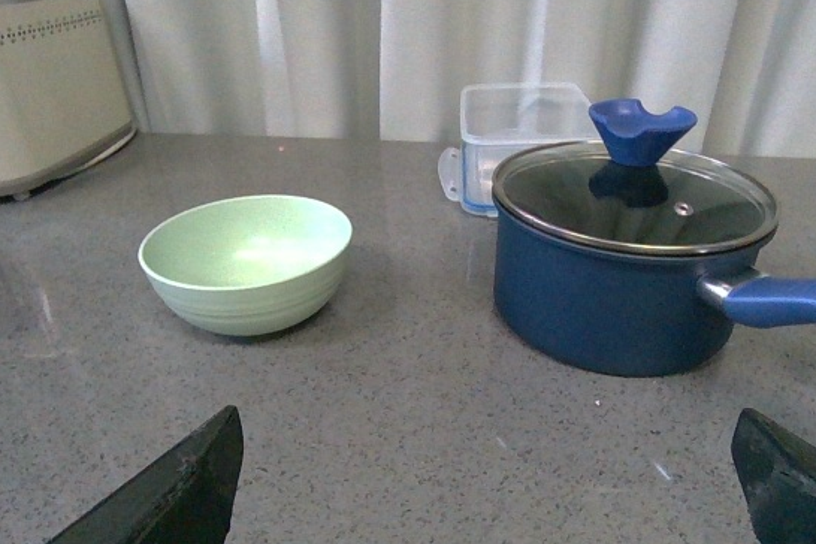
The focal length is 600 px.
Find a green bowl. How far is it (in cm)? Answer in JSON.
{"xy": [239, 266], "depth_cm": 43.8}
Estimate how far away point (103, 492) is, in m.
0.280
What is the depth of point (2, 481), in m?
0.285
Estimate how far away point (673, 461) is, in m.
0.294
